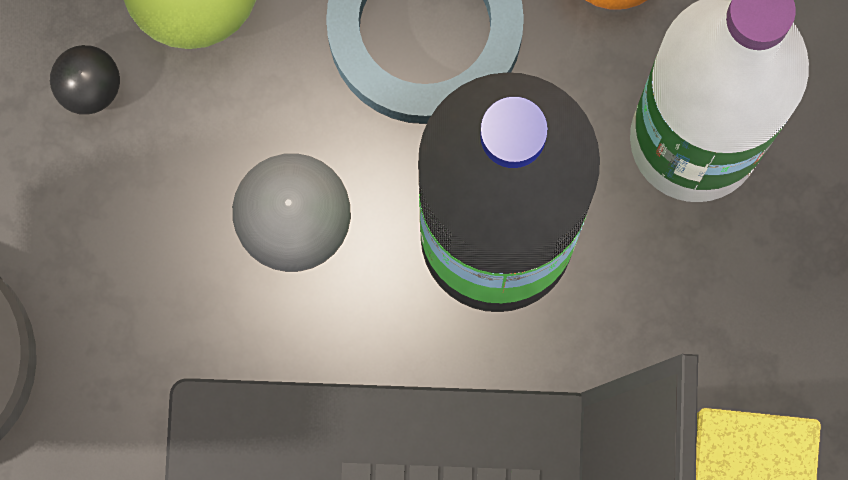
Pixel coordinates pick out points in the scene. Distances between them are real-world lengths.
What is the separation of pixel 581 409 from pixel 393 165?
7.00 inches

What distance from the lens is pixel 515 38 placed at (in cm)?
144.4

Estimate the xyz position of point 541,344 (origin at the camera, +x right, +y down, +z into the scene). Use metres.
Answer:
(0.067, 0.060, 1.441)

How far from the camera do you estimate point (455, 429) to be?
4.665ft

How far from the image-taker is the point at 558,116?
1.193 meters

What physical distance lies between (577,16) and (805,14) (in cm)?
13.3

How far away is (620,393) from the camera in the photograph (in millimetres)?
1334

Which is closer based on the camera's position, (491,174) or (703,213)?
(491,174)

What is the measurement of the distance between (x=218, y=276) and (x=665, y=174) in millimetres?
262

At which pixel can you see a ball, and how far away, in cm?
[291, 212], 138.6 cm

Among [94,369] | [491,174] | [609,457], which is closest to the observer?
[491,174]

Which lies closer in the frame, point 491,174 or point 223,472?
point 491,174

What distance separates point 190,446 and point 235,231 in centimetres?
12.4

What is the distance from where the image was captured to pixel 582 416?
141.9 centimetres

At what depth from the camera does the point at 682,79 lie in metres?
1.256

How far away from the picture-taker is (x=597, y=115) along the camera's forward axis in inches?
57.55

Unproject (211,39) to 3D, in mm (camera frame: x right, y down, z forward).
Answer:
(-120, -113, 1426)

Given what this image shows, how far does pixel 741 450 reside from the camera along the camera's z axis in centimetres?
139.3
